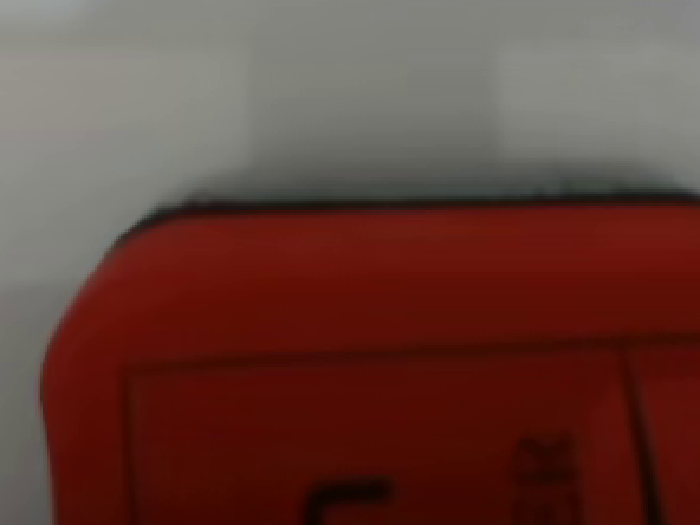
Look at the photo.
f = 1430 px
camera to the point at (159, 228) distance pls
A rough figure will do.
10 cm.
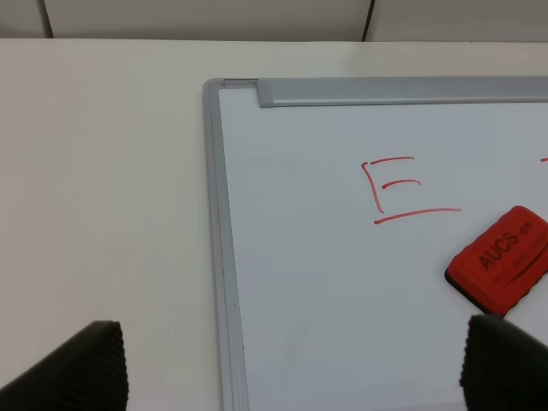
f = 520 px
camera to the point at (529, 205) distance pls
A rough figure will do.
49 cm.
